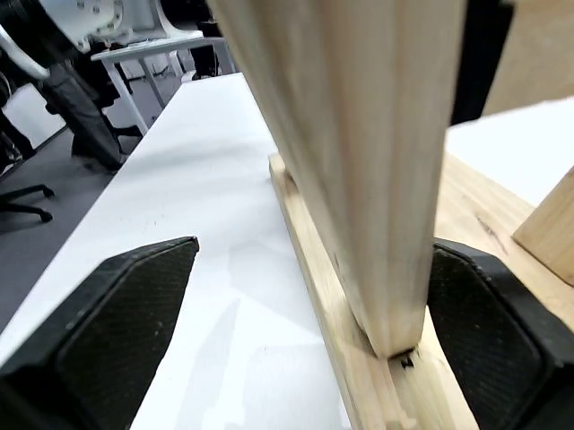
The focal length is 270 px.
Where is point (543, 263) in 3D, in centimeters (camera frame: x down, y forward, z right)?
(1.8, 13.7, 12.5)

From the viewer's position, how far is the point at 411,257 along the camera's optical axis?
72 millimetres

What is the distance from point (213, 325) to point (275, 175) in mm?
126

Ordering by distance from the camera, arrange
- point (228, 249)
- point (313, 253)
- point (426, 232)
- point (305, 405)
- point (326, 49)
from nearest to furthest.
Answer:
point (326, 49), point (426, 232), point (305, 405), point (313, 253), point (228, 249)

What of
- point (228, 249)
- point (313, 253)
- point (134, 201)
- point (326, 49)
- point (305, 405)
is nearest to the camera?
point (326, 49)

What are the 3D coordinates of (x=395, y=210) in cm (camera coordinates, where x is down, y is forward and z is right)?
(-0.4, 6.2, 2.2)

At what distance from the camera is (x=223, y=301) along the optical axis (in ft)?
0.559

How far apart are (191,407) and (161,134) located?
0.411m

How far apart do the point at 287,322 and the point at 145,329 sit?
0.092 meters

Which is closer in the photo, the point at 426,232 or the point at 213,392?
the point at 426,232

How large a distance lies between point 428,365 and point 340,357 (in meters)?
0.034

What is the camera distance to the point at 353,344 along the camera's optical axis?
11.4cm

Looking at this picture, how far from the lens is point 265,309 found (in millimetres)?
160

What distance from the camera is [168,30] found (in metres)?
0.270

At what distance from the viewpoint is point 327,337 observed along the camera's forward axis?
12.6 cm

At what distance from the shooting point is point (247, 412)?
0.399 feet

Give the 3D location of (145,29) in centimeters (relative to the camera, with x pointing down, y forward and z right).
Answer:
(-19.6, 26.7, -14.9)

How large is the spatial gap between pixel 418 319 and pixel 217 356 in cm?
10.4

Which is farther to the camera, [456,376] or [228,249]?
[228,249]

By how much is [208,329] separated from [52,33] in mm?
303

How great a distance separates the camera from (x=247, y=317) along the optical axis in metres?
0.158

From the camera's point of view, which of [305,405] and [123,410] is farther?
[305,405]

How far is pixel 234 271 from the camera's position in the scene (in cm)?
18.7
